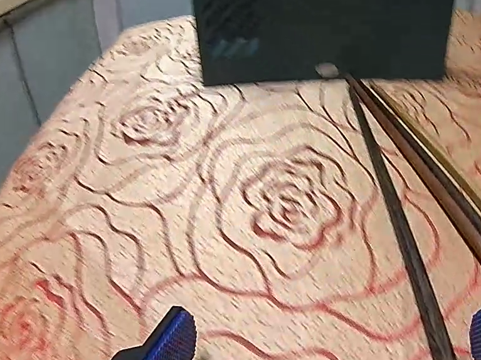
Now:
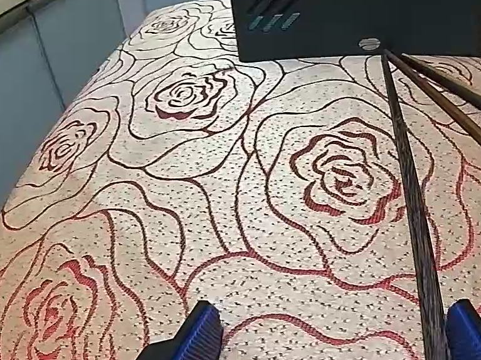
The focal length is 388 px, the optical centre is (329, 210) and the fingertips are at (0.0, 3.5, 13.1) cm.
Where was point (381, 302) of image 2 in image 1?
[316, 322]
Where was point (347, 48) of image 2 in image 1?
[304, 74]
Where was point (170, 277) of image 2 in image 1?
[129, 297]
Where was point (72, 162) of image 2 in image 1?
[43, 184]
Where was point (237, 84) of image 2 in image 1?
[198, 110]
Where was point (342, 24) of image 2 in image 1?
[302, 50]
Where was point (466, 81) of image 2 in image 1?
[418, 107]
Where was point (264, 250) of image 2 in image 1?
[213, 273]
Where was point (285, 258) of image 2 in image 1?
[231, 281]
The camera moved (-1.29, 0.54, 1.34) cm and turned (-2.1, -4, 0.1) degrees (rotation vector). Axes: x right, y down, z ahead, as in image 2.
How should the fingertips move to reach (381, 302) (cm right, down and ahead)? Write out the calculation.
Same point in image 1: (316, 322)
Lens distortion: small
Without the rotation = (316, 322) rotated by (2.1, 4, -0.1) degrees = (343, 307)
Shift in x = 343 - 381 = -38 px
Pixels from centre = 343 - 329 = 14 px
Depth = (focal length × move right - pixels from centre × move ahead) / shift = (388 × (-1.29) - 14 × 1.34) / (-38) = (-500.52 - 18.76) / (-38) = -519.28 / (-38) = 13.7 cm
Right of the camera = (x - centre x) × depth / focal length = (381 - 329) × 13.7 / 388 = 1.8 cm
Down from the camera = (y - centre y) × depth / focal length = (302 - 210) × 13.7 / 388 = 3.2 cm
Offset = (right, down, depth) - fingertips = (1.8, 3.2, 13.7) - (0.0, 3.5, 13.1) = (1.8, -0.3, 0.6) cm
If I closed now, would that point be between the fingertips? maybe
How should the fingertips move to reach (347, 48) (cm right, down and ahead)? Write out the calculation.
Same point in image 1: (304, 74)
Lens distortion: too large to triangulate
Depth ≈ 28.4 cm
Right of the camera ≈ 1.4 cm
Down from the camera ≈ -12.7 cm
Offset = (right, down, depth) - fingertips = (1.4, -12.7, 28.4) - (0.0, 3.5, 13.1) = (1.4, -16.2, 15.3) cm
If I closed now, would that point be between the fingertips? no
